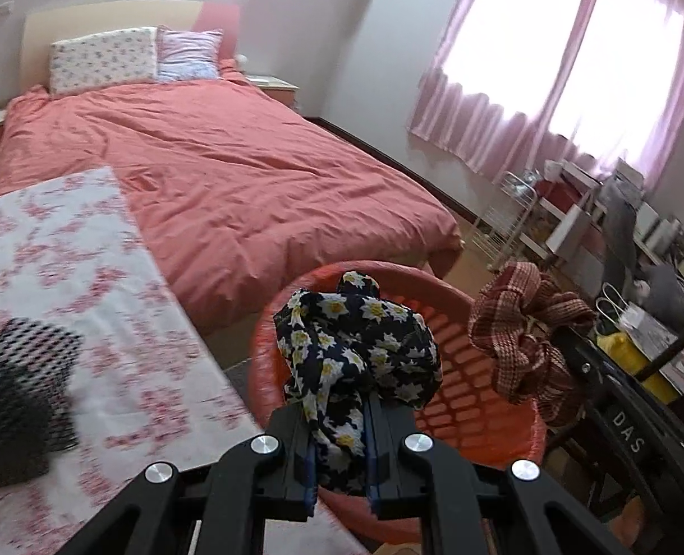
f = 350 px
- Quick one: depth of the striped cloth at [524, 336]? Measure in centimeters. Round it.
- 16 cm from the camera.
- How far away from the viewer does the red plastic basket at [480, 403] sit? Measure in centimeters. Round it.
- Around 36 cm.
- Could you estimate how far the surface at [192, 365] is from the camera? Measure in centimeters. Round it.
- The camera is 21 cm from the surface at [192, 365].
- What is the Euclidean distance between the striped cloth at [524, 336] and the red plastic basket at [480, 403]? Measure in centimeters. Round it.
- Roughly 24 cm.
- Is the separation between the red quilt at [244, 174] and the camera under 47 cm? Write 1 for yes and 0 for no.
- 0
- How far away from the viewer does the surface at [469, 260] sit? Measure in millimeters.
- Roughly 1976 mm from the viewpoint.
